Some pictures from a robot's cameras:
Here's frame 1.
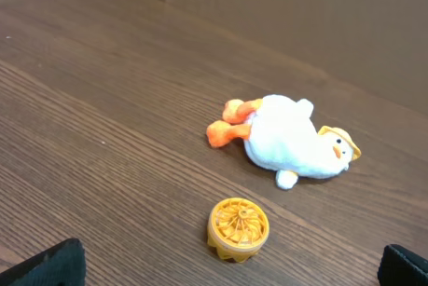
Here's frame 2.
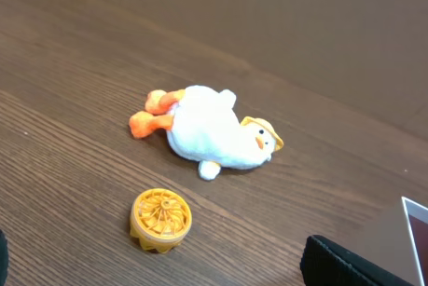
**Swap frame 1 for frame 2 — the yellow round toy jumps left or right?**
Left

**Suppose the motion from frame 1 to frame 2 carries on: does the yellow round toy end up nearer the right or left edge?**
Left

